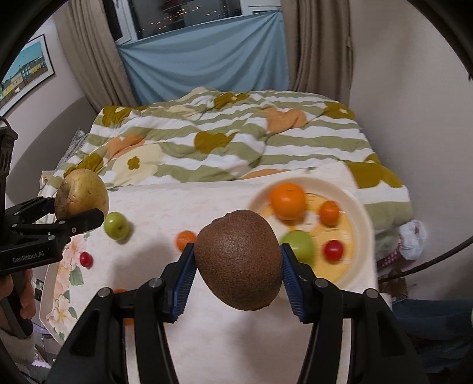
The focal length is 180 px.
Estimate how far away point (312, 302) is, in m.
0.064
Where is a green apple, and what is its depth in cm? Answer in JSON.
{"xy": [115, 224], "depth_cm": 27.1}
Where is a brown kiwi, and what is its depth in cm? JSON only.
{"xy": [239, 259], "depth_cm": 9.1}
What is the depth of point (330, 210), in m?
0.241
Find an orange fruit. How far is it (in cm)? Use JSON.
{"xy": [286, 198], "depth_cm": 24.9}
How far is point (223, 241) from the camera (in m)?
0.096
